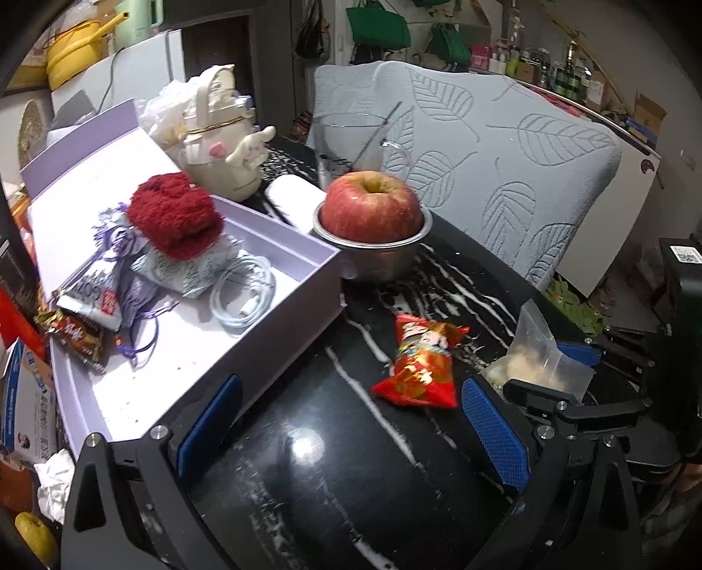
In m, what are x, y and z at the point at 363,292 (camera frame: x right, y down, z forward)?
(0.012, -0.004, 0.226)

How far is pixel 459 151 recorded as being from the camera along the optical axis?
1.161ft

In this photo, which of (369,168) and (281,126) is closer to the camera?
(369,168)

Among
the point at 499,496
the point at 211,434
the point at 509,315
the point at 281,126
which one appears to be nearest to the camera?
the point at 211,434

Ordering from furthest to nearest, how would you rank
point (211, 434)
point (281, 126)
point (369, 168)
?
point (281, 126) > point (369, 168) > point (211, 434)

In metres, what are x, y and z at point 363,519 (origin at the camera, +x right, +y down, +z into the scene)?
(0.008, 0.125, 0.113)

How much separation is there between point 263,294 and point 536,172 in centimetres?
37.2

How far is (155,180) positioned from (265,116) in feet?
12.061

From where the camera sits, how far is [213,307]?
18.7 cm

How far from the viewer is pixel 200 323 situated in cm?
19.8

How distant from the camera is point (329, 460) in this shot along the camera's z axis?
0.138 meters

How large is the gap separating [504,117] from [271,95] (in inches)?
132.74

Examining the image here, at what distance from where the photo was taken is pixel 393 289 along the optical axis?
22.9 cm

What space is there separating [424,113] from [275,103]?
319.8cm

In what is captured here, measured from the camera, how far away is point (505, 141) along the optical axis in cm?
29.9

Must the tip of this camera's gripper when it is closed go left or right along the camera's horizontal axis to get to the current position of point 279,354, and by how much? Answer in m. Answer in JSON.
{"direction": "left", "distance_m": 0.044}

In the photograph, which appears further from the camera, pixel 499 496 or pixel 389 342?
pixel 389 342

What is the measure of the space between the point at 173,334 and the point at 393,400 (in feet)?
0.592

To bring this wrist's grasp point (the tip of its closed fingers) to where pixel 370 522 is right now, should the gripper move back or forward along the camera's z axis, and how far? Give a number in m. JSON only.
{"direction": "back", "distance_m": 0.019}

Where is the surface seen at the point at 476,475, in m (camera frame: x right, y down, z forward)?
(0.079, 0.111, 0.126)

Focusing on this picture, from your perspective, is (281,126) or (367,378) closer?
(367,378)

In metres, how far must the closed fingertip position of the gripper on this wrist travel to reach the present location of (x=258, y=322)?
0.052

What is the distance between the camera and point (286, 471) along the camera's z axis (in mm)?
132

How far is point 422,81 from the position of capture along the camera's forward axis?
35.0 cm

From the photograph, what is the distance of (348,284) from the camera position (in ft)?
0.761

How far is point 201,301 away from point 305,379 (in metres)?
0.121

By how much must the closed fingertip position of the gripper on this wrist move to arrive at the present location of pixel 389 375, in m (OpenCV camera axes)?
(0.027, 0.019, 0.046)
